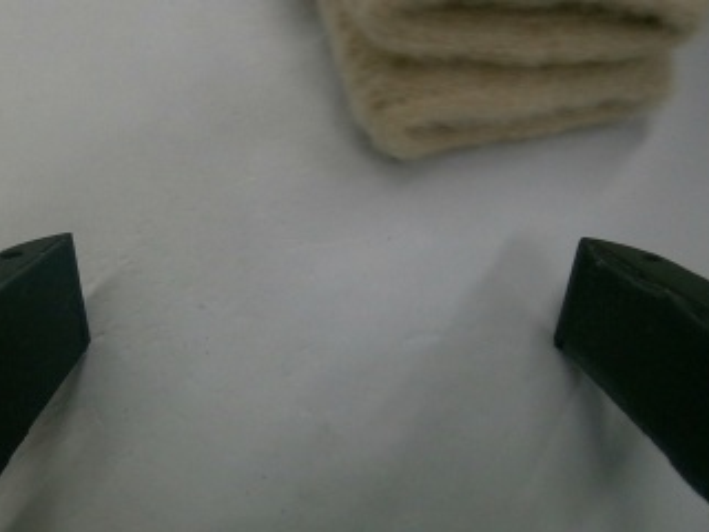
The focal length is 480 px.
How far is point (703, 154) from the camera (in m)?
0.12
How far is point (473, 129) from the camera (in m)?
0.11
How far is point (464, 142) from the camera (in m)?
0.11
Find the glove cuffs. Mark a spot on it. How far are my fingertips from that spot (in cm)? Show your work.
Where the fingertips would meet: at (333, 274), depth ≈ 11.2 cm
Glove cuffs: at (506, 89), depth ≈ 10.5 cm
Forward = object depth - fingertip depth = 10.5 - 11.2 = -0.7 cm
Right of the fingertips ≈ 3.8 cm
Down from the fingertips ≈ -4.1 cm
Distance = √(forward² + right² + down²) = √((-0.7)² + 3.8² + (-4.1)²) = 5.6 cm
